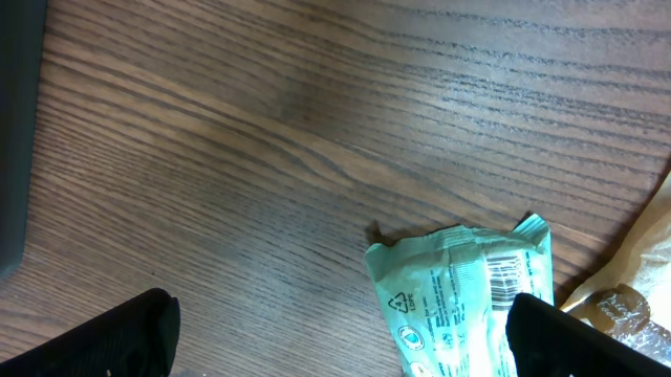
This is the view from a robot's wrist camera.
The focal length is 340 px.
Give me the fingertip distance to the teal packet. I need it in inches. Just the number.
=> 2.8
